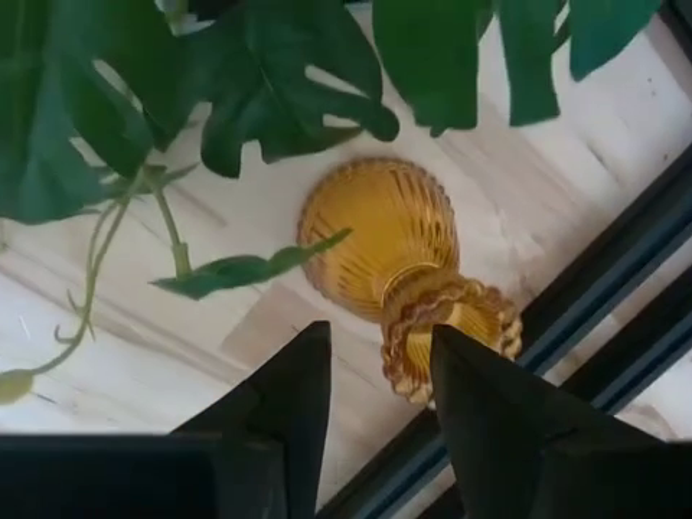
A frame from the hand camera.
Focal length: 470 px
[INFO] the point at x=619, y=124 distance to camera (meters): 0.22
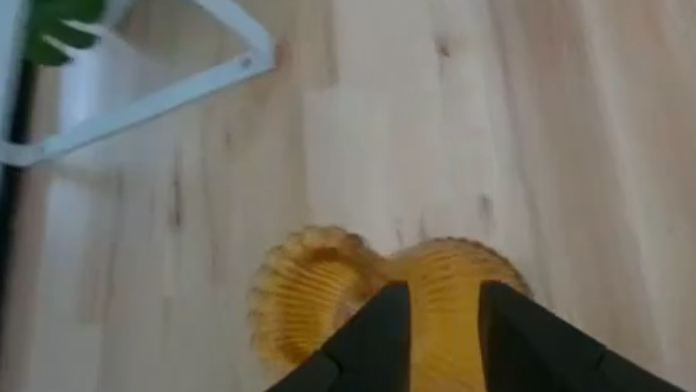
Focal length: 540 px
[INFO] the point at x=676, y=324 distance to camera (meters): 0.17
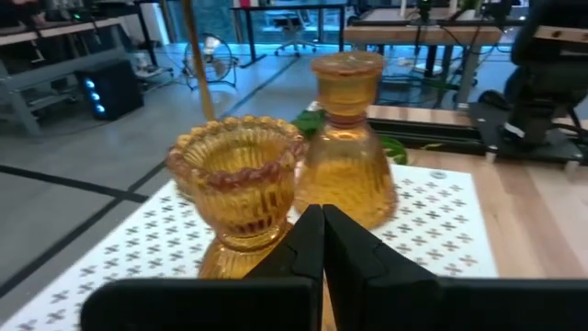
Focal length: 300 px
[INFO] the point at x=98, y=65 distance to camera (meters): 2.97
